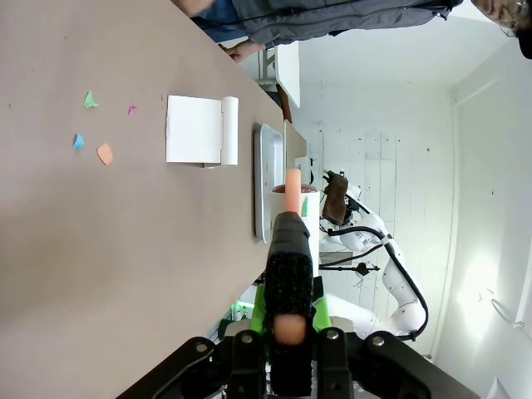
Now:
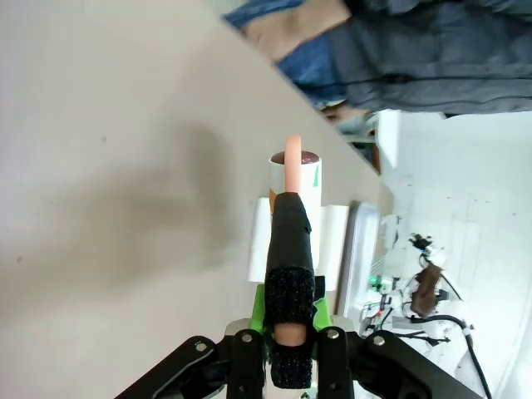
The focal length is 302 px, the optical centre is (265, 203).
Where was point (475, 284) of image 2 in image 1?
[397, 218]
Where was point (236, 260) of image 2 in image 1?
[154, 141]
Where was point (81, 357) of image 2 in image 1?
[42, 195]
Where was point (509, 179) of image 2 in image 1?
[419, 117]
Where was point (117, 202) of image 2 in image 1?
[71, 78]
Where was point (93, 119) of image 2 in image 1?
[59, 23]
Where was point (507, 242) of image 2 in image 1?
[423, 176]
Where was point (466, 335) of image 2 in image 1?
[385, 244]
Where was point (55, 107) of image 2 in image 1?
[37, 13]
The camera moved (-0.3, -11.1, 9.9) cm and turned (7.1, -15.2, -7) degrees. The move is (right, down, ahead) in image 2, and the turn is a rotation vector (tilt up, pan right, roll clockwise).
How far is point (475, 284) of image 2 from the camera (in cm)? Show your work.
In image 1: (397, 218)
Lens distortion: too large to triangulate
Estimated depth ≈ 291.9 cm
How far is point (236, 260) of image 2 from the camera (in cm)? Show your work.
In image 1: (154, 141)
Lens distortion: too large to triangulate
Estimated depth ≈ 33.2 cm
